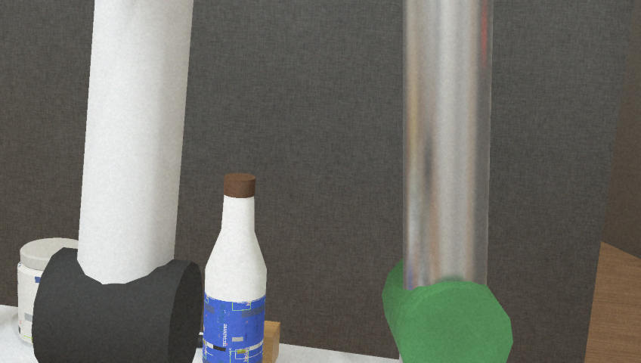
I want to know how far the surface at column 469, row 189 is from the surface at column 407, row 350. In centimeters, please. 15 cm.
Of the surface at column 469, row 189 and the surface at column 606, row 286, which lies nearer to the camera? The surface at column 469, row 189.
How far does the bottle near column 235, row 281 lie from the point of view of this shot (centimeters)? 94 cm.
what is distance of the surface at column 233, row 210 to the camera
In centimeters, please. 94 cm.
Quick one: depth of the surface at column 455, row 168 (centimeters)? 84 cm.
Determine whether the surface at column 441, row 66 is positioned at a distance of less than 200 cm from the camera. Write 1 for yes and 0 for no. 1
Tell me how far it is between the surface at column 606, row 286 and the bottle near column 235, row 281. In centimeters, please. 301 cm.
